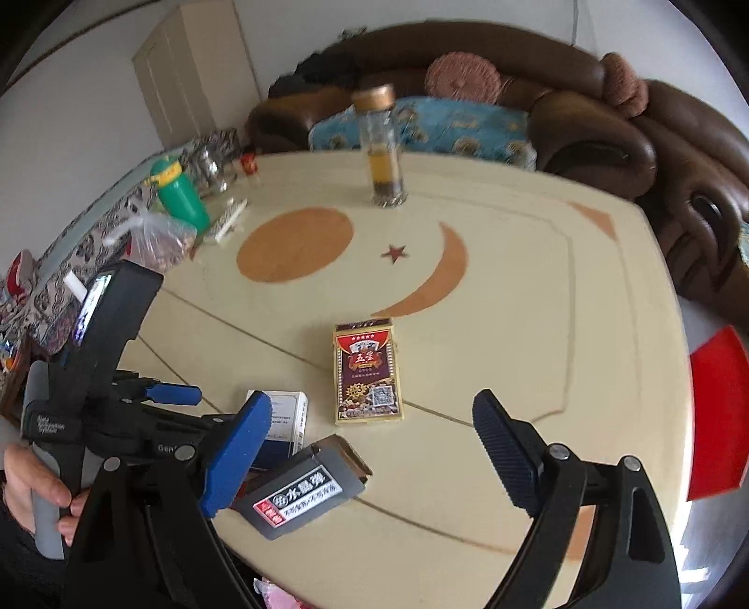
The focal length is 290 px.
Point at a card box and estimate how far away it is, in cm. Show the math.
Position in the image: (368, 372)
Edge pixels: (335, 373), (395, 368)
Size in the image = sqrt((395 - 335)^2 + (373 - 368)^2) = 60 px
True size ≈ 5.5 cm
Distance from the camera = focal length * true size / size in the image = 290 * 5.5 / 60 = 26.6 cm
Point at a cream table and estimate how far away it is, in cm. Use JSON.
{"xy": [492, 328], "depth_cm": 29.2}
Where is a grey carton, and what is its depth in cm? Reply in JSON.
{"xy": [299, 487], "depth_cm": 18.5}
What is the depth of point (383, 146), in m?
0.388
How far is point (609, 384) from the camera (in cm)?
22.1
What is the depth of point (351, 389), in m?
0.251
